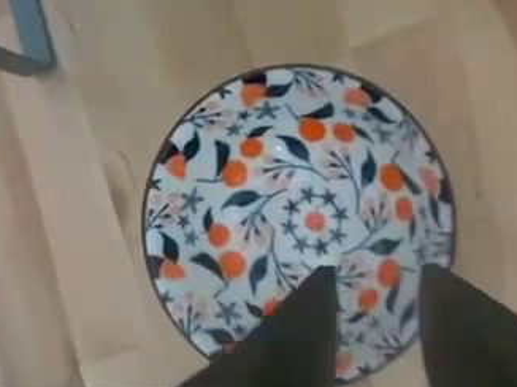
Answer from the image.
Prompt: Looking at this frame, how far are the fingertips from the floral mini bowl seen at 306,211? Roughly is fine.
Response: About 5 inches

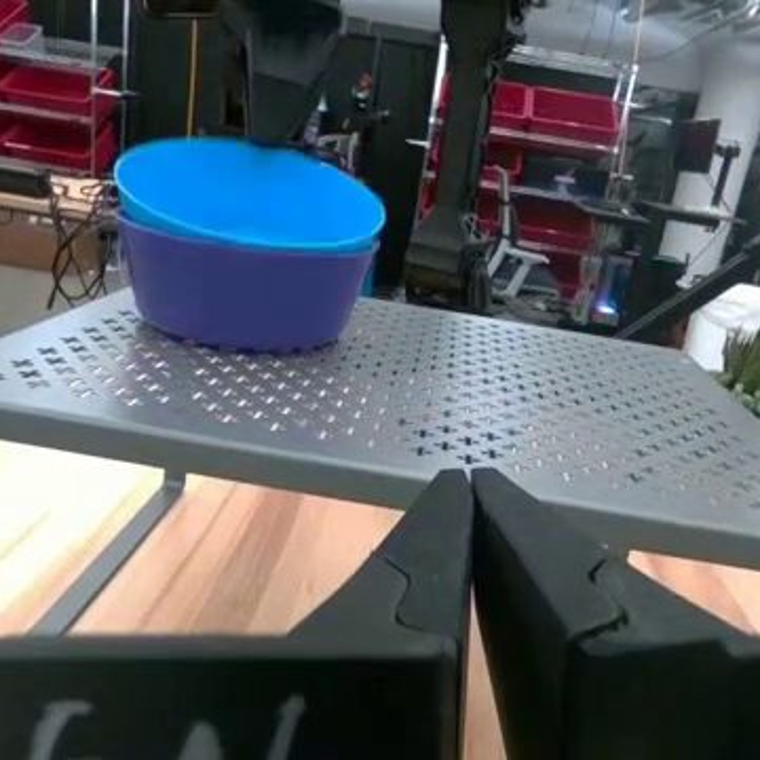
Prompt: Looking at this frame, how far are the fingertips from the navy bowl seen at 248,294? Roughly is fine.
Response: About 7 inches

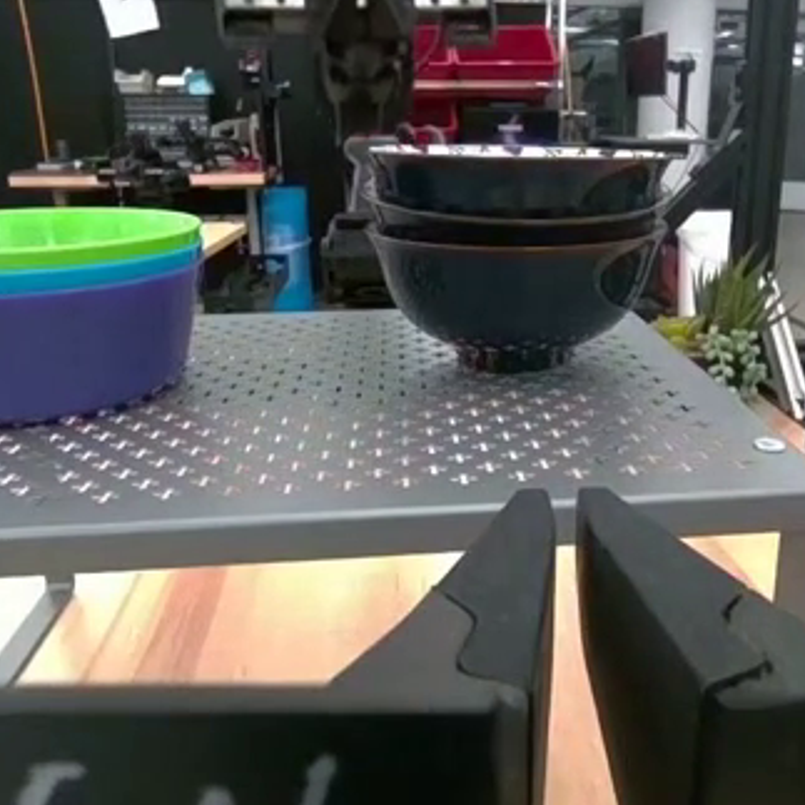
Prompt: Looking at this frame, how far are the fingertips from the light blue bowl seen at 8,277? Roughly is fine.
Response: About 8 inches

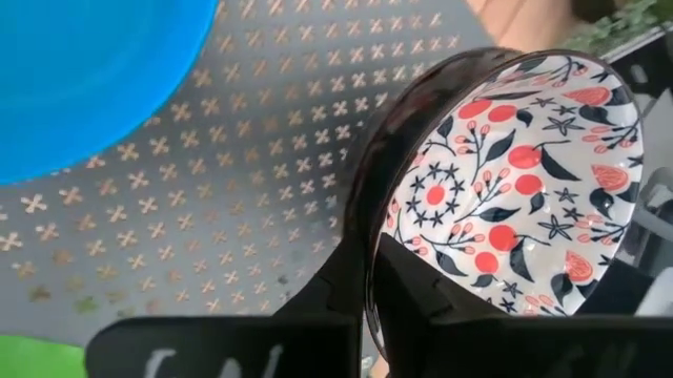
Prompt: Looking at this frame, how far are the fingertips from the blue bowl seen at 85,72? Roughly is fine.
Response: About 4 inches

